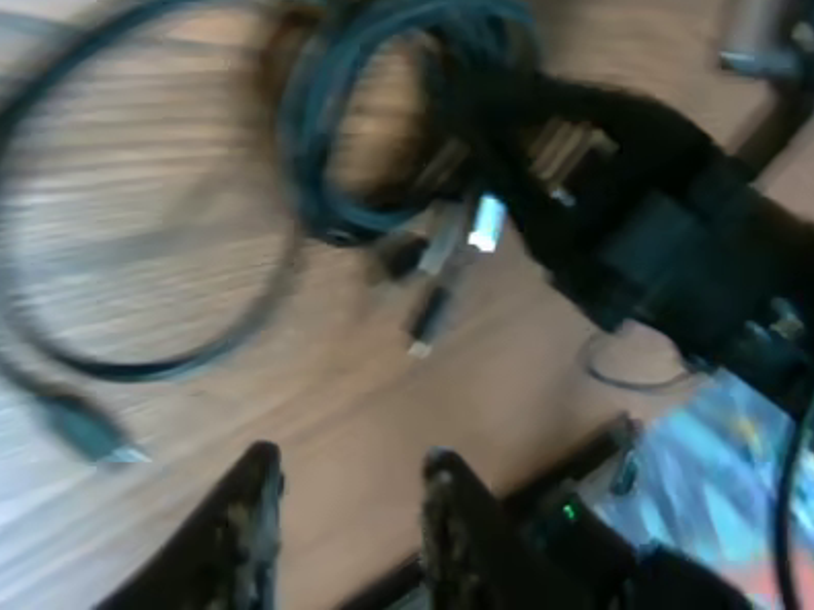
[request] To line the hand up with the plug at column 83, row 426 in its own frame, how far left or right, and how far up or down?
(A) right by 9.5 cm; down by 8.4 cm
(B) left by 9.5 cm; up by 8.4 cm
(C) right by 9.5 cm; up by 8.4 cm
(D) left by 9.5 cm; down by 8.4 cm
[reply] D
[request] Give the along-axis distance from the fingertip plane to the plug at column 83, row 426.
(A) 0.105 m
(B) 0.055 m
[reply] A
